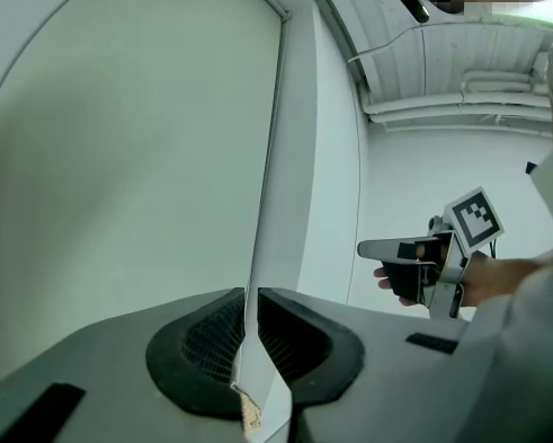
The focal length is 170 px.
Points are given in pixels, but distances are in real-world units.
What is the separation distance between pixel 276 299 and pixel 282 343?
0.086 feet

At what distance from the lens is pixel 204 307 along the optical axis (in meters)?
0.078

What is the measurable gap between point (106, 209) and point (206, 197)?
24.5cm

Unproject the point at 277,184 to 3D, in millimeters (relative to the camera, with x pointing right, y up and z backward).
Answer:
(6, 133, -601)

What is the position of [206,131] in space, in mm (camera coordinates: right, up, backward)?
(-191, 253, -408)

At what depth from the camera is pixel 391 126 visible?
1599 mm

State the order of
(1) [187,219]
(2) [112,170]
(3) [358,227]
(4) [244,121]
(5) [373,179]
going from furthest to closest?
1. (5) [373,179]
2. (3) [358,227]
3. (4) [244,121]
4. (1) [187,219]
5. (2) [112,170]

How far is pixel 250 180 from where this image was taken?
0.565m

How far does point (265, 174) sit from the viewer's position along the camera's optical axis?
636 mm

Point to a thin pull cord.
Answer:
(358, 168)

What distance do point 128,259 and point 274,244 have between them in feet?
1.407

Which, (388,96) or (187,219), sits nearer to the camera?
(187,219)

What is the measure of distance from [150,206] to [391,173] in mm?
2066

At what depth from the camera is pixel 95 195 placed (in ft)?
0.694

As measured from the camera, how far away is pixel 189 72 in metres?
0.335

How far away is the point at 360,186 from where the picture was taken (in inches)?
48.15

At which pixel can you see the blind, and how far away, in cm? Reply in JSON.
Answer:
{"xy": [115, 144], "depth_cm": 22.9}

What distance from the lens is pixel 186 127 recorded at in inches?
14.05

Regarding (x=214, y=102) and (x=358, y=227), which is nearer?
(x=214, y=102)
